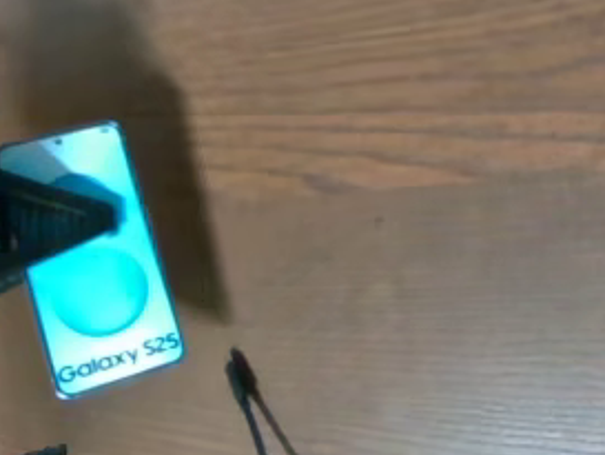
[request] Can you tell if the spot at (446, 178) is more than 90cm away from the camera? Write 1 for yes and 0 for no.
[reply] 0
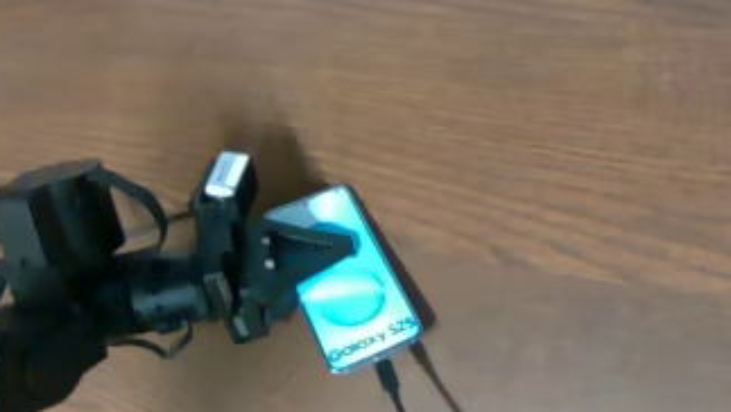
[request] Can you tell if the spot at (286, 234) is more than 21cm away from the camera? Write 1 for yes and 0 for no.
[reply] 1
